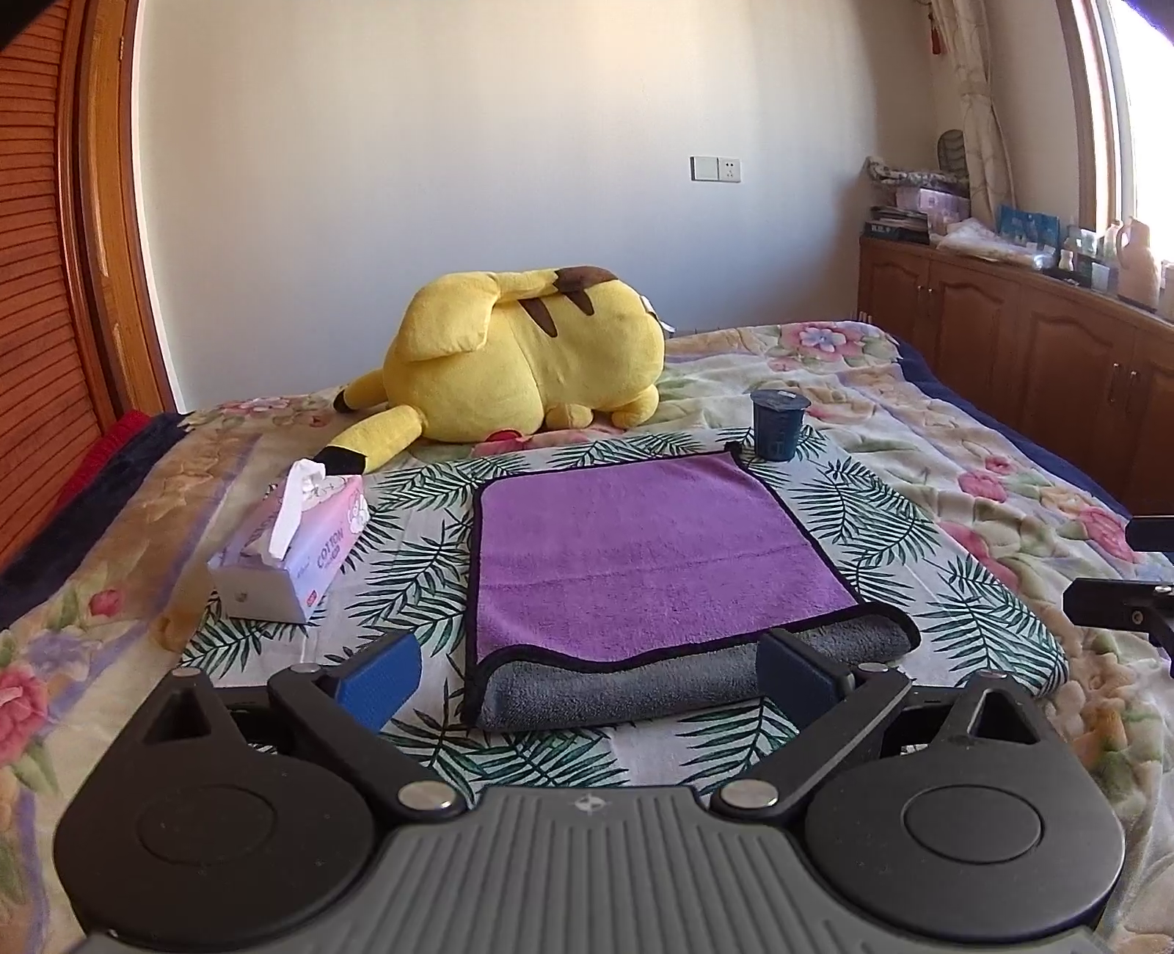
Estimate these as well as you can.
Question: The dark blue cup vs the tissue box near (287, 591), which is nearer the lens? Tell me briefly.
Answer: That's the tissue box.

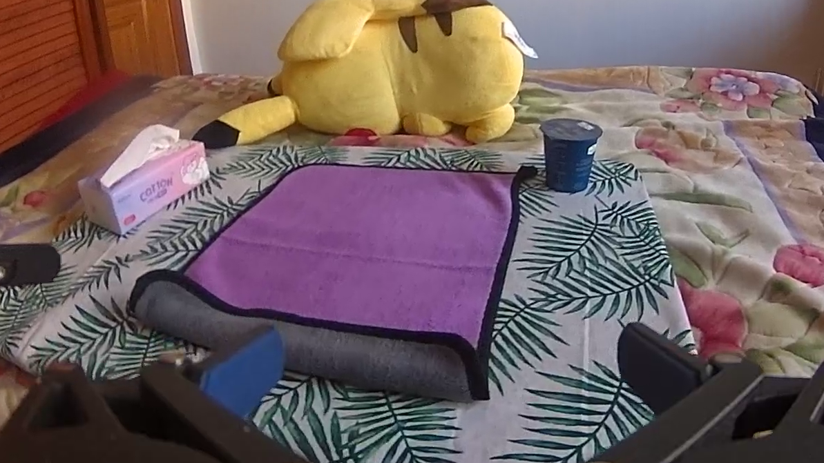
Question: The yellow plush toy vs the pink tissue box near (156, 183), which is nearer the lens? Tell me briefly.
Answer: That's the pink tissue box.

